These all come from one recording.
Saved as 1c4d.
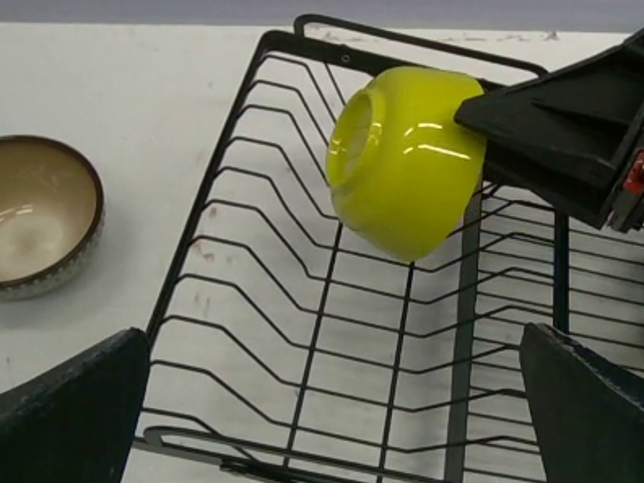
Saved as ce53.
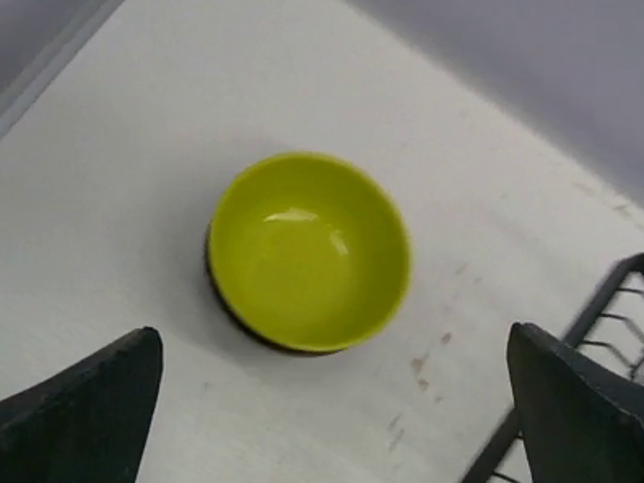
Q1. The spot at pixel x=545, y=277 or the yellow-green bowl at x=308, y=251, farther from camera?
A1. Comparing how far the spot at pixel x=545, y=277 and the yellow-green bowl at x=308, y=251 are from the camera, the farther is the spot at pixel x=545, y=277.

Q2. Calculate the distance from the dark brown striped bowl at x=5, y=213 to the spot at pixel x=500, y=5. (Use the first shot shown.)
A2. Going straight from the dark brown striped bowl at x=5, y=213 to the spot at pixel x=500, y=5 covers 495 mm.

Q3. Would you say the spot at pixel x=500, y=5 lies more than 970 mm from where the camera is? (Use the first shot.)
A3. nope

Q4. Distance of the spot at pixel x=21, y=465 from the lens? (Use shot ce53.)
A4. The camera depth at the spot at pixel x=21, y=465 is 91 mm.

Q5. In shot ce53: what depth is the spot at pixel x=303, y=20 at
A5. The distance between the lens and the spot at pixel x=303, y=20 is 482 mm.

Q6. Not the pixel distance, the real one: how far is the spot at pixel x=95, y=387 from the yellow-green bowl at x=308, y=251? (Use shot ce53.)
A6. The actual distance between the spot at pixel x=95, y=387 and the yellow-green bowl at x=308, y=251 is close to 283 mm.

